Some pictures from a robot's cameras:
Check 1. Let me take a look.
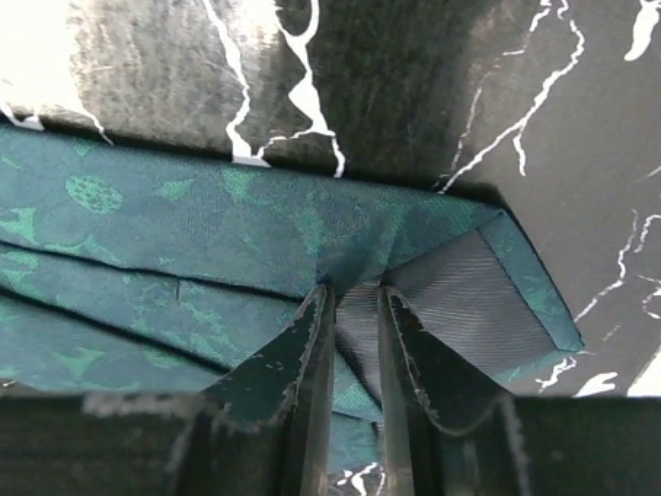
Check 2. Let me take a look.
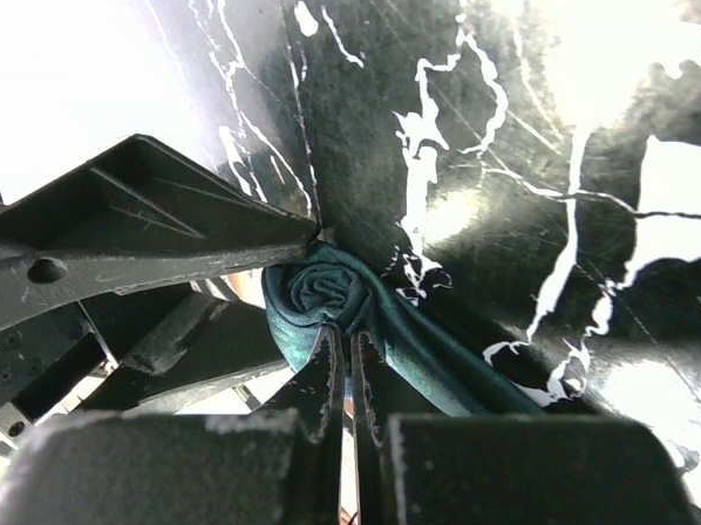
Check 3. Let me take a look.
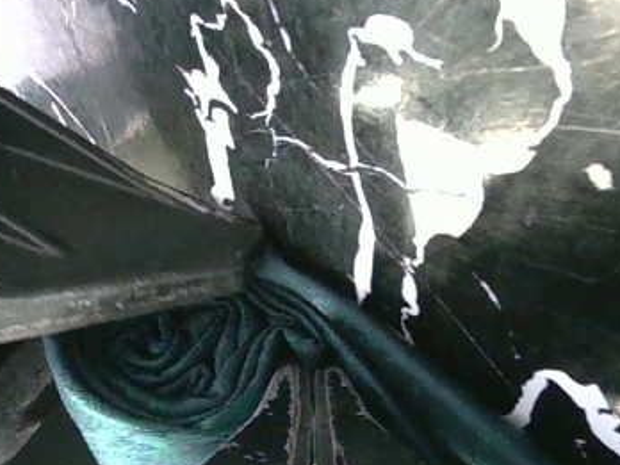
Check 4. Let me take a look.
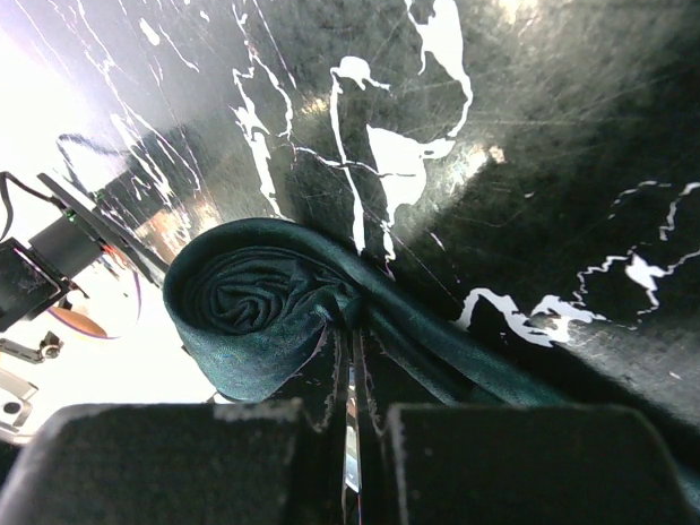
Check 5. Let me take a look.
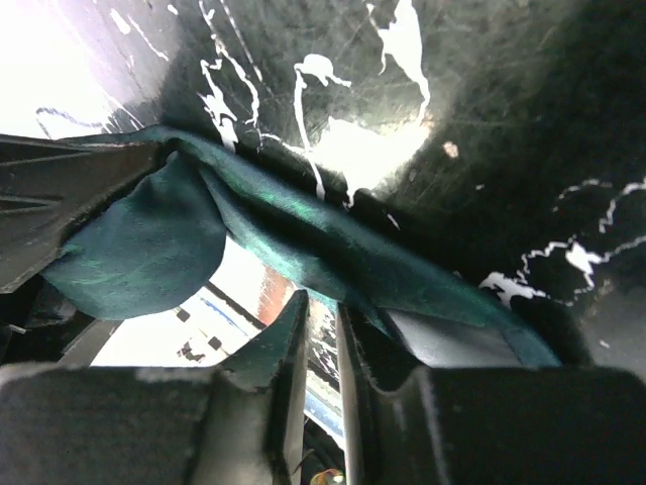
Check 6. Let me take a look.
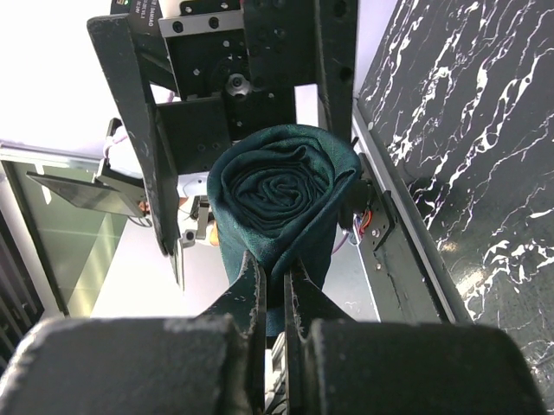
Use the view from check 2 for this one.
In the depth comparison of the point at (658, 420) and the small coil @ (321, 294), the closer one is the point at (658, 420).
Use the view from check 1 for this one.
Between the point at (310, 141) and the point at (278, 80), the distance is 1.5 centimeters.
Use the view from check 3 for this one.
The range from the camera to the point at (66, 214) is 12.8 centimeters.
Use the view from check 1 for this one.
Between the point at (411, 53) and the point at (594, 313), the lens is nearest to the point at (411, 53).
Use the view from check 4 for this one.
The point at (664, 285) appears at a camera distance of 6.4 centimeters.
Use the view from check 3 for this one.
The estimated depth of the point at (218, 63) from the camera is 11.1 centimeters.
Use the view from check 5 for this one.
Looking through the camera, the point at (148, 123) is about 15.3 centimeters away.
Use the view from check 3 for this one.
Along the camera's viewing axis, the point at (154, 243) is 12.3 centimeters out.
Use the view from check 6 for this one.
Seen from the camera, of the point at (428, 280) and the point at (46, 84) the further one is the point at (46, 84).
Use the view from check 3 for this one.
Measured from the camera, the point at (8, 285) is 11.3 centimeters away.
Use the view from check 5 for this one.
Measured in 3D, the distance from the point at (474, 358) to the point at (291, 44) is 8.2 centimeters.
